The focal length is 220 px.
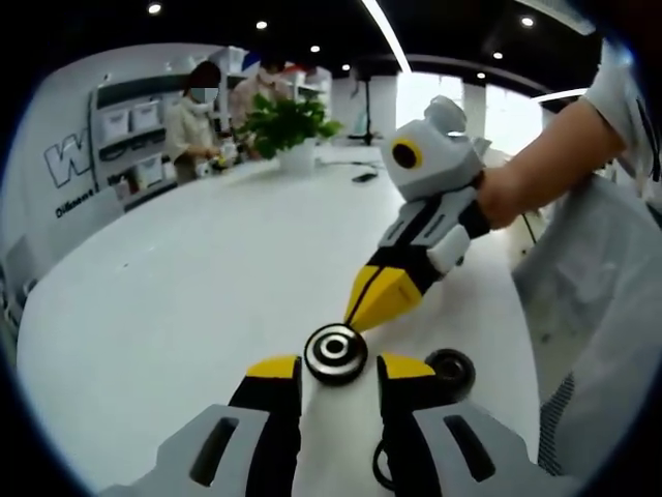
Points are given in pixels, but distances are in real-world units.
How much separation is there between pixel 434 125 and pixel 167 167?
2.494 meters

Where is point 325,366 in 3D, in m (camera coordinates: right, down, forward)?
(-0.008, 0.074, 0.133)

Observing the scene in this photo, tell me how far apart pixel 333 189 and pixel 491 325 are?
0.463 metres

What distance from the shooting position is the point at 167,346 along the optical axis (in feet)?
0.494

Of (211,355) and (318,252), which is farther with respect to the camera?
(318,252)

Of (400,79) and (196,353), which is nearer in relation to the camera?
(196,353)

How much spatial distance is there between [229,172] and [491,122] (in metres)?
5.243

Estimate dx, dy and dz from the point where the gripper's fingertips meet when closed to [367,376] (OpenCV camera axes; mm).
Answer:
(19, 30, 27)

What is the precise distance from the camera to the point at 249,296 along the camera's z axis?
21.6cm

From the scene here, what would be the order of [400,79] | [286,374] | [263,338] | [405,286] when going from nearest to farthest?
[286,374] < [405,286] < [263,338] < [400,79]

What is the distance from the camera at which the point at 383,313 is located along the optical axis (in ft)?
0.441

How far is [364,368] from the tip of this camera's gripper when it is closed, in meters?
0.045

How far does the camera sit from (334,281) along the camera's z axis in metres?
0.238

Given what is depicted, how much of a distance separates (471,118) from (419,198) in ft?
17.286

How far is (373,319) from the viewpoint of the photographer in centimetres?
13.5

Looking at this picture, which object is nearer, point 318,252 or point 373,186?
point 318,252

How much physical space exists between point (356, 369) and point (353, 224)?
25.9 cm

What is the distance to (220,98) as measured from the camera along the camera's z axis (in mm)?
1643

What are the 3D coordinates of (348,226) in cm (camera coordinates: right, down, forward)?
(1.8, -4.6, 35.1)

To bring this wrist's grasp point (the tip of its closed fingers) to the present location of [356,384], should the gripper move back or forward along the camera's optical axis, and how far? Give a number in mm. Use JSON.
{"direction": "forward", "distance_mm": 22}

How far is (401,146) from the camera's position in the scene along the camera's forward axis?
0.156 metres

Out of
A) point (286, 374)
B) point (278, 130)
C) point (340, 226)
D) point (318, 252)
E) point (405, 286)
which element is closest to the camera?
point (286, 374)

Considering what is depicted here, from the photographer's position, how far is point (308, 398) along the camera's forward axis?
0.420 ft

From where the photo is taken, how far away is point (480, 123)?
346.1 cm

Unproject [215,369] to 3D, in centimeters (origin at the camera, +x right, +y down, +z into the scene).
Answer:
(-9.8, 9.2, 14.1)

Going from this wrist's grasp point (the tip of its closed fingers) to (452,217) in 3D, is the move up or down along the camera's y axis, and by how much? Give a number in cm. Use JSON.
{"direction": "up", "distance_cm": 8.4}

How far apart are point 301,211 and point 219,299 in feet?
0.818
